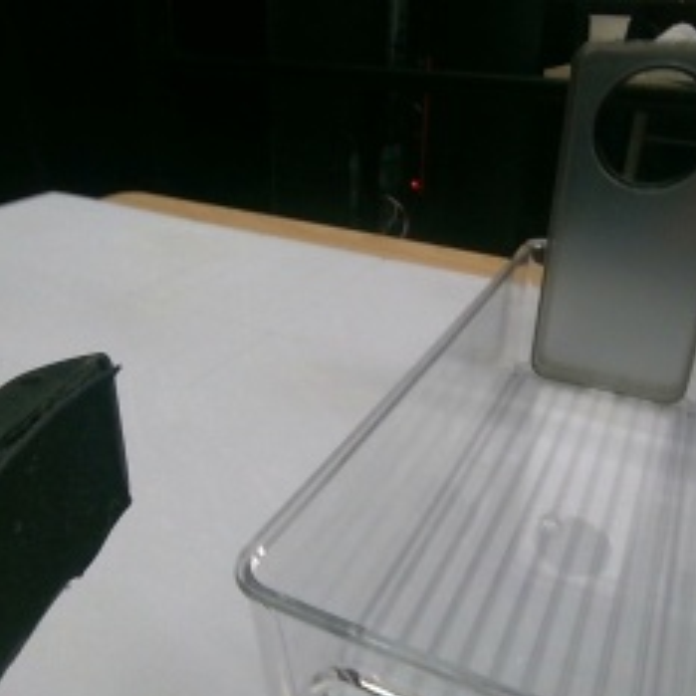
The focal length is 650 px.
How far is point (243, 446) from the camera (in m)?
0.306
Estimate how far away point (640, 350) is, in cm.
33.1
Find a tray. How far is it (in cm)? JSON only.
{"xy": [353, 494], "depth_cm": 19.3}
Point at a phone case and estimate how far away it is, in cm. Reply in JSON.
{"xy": [640, 225], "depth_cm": 30.9}
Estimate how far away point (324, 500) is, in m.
0.174
